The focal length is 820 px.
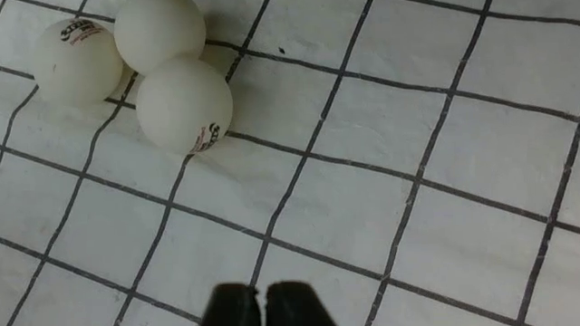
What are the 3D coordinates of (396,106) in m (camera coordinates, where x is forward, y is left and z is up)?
(0.334, -0.043, 0.023)

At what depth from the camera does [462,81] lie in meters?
0.330

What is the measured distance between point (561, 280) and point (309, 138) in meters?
0.109

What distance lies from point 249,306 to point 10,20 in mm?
348

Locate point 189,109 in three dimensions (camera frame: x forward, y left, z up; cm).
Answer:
(32.3, 4.0, 2.1)

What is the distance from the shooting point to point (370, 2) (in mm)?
357

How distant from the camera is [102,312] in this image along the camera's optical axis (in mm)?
334

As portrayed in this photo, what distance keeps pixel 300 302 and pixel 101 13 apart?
0.318 m

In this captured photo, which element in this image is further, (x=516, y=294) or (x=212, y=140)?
(x=212, y=140)

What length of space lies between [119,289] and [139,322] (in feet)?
0.057

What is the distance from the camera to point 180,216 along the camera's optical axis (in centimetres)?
34.0

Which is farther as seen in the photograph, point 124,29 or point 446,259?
point 124,29

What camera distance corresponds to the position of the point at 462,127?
1.057ft

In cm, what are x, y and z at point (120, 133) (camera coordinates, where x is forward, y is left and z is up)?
(36.5, 7.6, 1.3)

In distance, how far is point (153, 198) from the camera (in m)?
0.347

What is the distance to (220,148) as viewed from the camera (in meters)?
0.348

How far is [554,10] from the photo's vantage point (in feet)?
1.089

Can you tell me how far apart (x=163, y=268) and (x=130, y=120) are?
73 mm

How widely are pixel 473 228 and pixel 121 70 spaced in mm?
168

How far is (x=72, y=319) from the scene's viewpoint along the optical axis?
0.337 meters

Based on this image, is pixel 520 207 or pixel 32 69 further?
pixel 32 69
